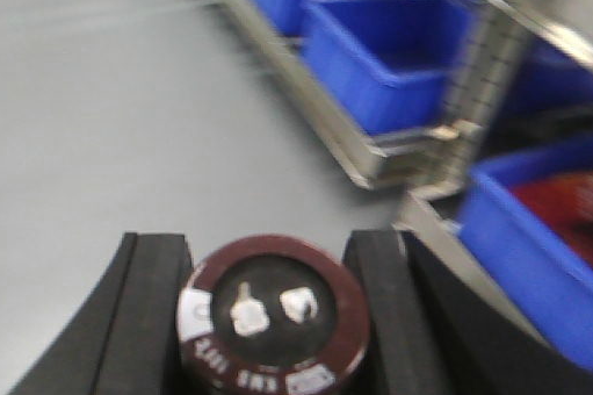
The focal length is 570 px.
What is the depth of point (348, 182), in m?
1.399
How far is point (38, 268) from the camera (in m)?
1.174
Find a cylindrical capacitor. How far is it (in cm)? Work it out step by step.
Location: (273, 322)
Opposite edges: (178, 324), (368, 324)
Size in pixels = 368 - 178 = 190 px
Physical size: about 3.5 cm
Depth = focal length * physical size / size in pixels = 570 * 3.5 / 190 = 10.5 cm
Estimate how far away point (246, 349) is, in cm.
10.2
